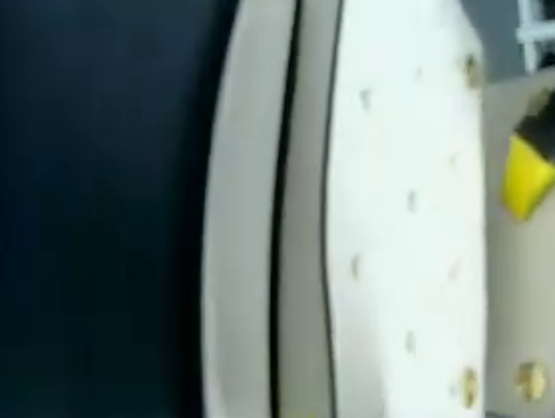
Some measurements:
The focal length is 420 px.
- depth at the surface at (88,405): 119 mm
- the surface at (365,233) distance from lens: 121 mm
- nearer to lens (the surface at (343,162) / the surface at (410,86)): the surface at (343,162)
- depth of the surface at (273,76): 171 mm
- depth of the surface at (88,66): 125 mm
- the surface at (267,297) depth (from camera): 162 mm
